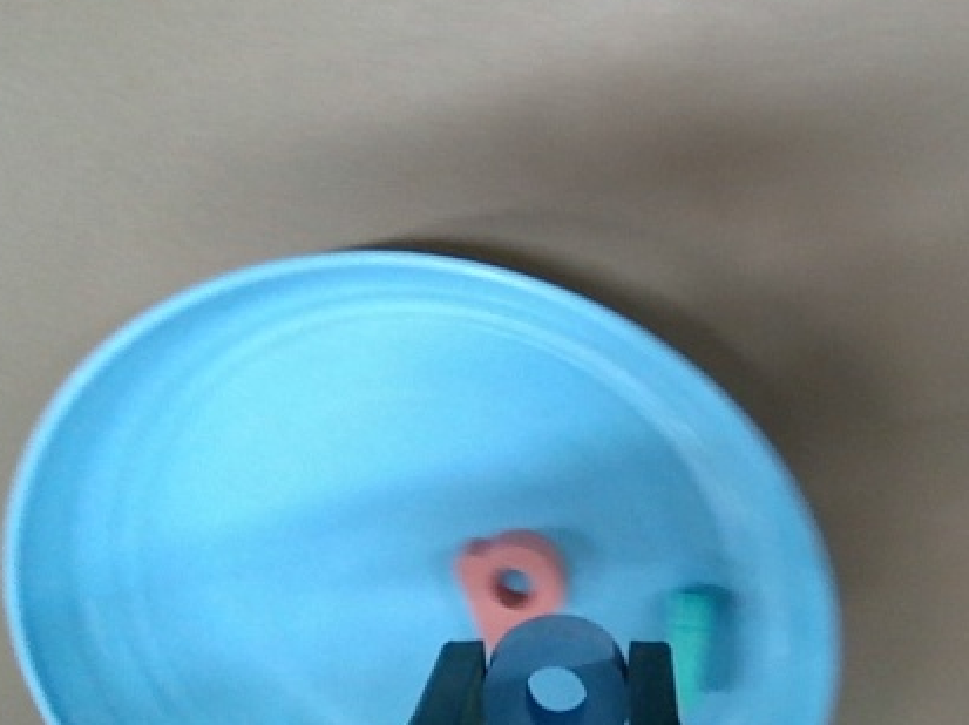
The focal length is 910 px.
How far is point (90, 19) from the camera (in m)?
0.20
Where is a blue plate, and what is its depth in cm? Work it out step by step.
Pixel: (256, 482)
Edges: (8, 535), (808, 513)
Span in the image = √((808 - 8)² + (535 - 513)²) = 800 px
Real span ≈ 18.0 cm
Distance from the camera = focal length · real span / span in the image = 910 · 18.0 / 800 = 20.5 cm
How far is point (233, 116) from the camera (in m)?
0.20
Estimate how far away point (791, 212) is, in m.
0.20
